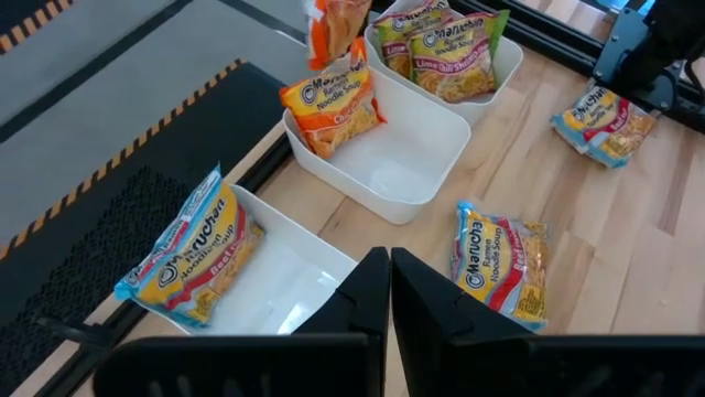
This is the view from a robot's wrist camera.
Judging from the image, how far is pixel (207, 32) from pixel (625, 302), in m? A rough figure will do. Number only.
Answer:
1.9
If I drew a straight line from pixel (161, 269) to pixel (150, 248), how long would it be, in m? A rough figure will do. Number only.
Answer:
0.5
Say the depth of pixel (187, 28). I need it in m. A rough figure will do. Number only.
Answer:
1.7
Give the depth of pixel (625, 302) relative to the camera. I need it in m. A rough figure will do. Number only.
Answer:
0.4
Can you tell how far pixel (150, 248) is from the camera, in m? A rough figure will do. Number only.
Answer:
0.7
